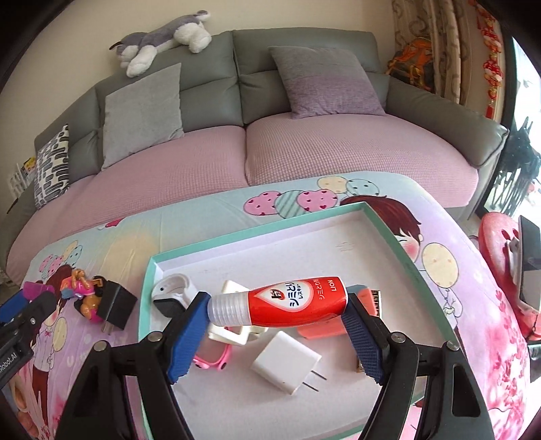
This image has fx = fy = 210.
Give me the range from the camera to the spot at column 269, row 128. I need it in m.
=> 0.621 metres
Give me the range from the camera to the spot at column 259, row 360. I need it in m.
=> 0.145 metres
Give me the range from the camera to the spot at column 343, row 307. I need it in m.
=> 0.101 metres
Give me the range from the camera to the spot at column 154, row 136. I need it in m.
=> 0.622 metres
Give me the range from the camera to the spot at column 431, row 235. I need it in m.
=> 0.231 metres
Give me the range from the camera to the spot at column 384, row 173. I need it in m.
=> 0.360 metres
